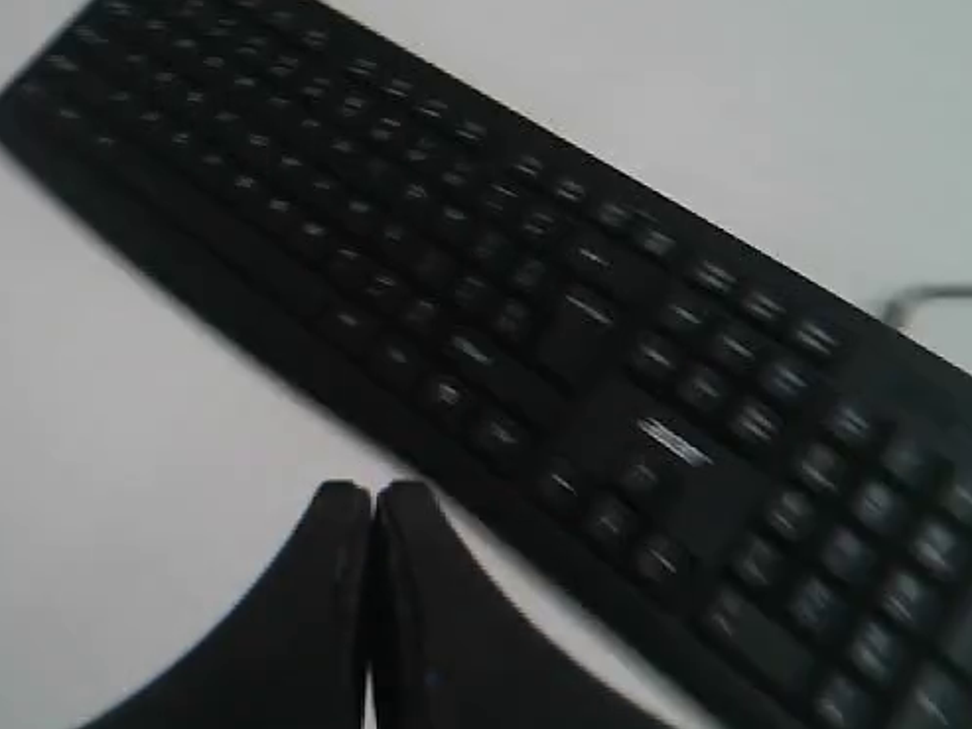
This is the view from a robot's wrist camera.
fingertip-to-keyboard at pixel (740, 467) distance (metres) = 0.24
